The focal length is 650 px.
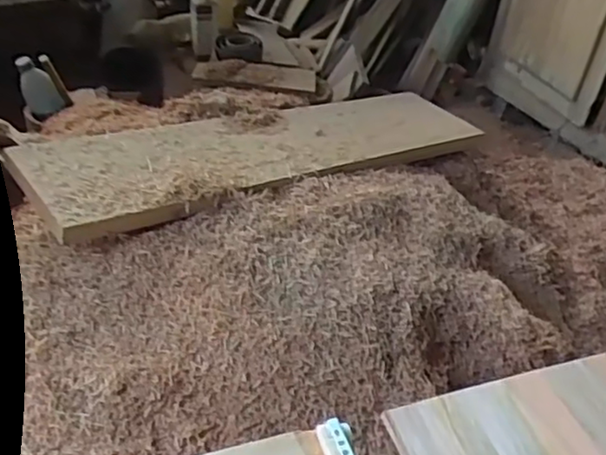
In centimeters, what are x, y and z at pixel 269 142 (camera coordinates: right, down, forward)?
(-7.2, -17.9, 137.9)

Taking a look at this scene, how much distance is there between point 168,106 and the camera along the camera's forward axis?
1.547 meters

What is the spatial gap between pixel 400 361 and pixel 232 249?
32.9cm

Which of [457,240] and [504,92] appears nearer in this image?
[457,240]

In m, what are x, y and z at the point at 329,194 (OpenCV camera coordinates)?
(0.051, -0.062, 1.243)

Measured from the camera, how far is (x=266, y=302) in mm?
1037

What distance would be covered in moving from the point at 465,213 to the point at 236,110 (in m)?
0.557

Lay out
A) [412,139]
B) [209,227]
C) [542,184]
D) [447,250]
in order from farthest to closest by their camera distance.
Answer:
[542,184]
[412,139]
[447,250]
[209,227]

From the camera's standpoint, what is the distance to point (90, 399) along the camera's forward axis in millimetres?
904

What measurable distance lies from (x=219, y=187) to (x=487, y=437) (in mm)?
649

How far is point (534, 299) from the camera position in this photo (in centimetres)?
133.7

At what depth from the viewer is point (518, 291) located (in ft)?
4.368

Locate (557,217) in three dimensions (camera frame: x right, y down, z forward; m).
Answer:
(0.653, -0.026, 1.669)

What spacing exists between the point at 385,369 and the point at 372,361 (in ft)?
0.082

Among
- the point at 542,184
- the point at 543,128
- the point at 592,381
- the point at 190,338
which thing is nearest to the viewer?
the point at 592,381

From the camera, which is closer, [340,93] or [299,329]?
[299,329]

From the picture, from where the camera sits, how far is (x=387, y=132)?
59.31 inches

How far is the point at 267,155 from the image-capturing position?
1.329m

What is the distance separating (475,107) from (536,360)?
1.364 m

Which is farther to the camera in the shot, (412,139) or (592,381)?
(412,139)

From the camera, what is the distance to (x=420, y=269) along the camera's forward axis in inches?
45.85

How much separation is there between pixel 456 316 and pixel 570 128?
1.084 m

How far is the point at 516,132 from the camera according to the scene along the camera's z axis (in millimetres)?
2235
